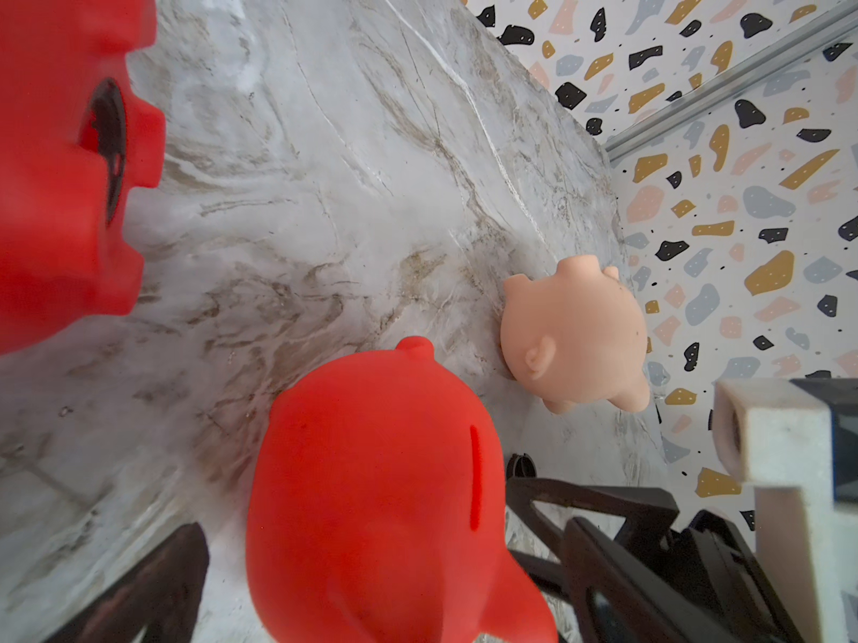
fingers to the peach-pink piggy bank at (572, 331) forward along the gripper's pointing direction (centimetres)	16.6
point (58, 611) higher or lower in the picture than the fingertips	lower
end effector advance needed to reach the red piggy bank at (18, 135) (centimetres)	1.9
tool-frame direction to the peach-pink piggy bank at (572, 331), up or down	down
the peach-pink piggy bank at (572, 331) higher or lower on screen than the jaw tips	higher
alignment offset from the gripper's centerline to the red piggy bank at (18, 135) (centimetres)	7.3 to the left / 8.9 up
